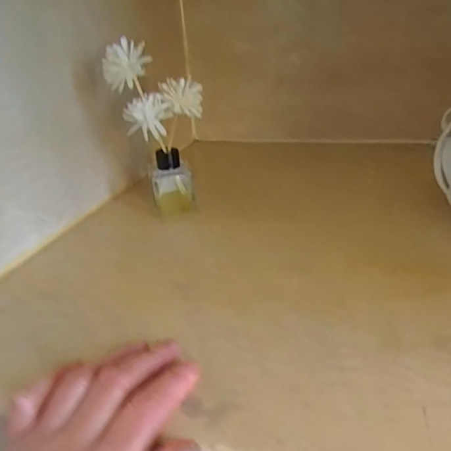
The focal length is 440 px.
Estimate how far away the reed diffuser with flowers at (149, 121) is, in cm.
40.5
